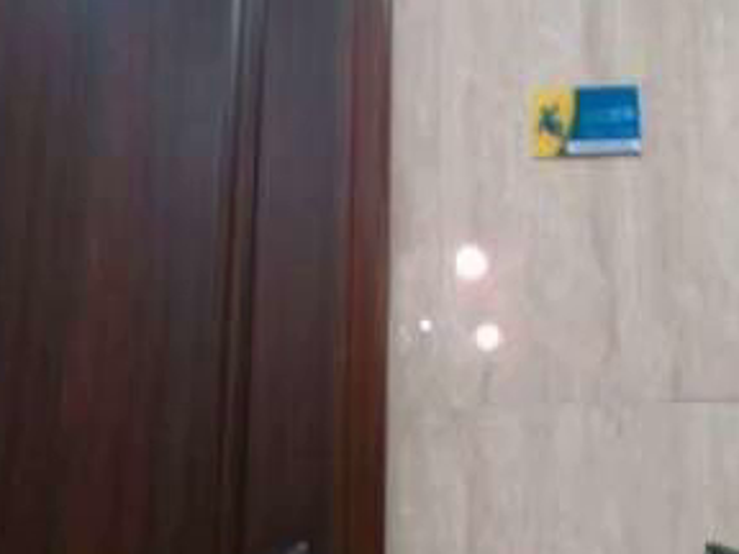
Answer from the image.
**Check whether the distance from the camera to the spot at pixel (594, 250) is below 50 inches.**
Yes

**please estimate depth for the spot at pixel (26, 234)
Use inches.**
About 42.4 inches

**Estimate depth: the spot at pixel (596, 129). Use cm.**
About 84.0 centimeters

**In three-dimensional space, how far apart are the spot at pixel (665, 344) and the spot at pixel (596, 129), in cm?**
About 17.9 centimeters

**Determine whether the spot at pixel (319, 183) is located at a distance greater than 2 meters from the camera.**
No

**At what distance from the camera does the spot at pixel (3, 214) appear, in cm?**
About 108.9 centimeters

